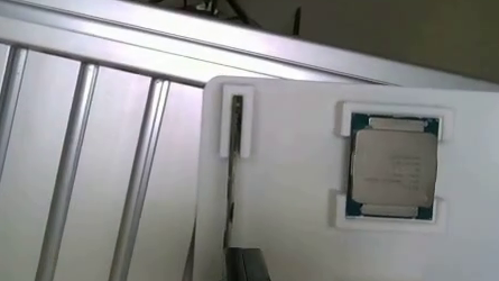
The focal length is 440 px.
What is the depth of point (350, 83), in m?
0.24
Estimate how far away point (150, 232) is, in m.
0.24
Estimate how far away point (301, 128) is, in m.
0.23
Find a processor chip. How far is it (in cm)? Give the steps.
Position in the image: (394, 148)
Opposite edges: (390, 216), (395, 117)
Apparent size = sqrt((395 - 390)**2 + (216 - 117)**2) = 99 px
Actual size ~ 5.0 cm
Depth = focal length * actual size / apparent size = 440 * 5.0 / 99 = 22.2 cm
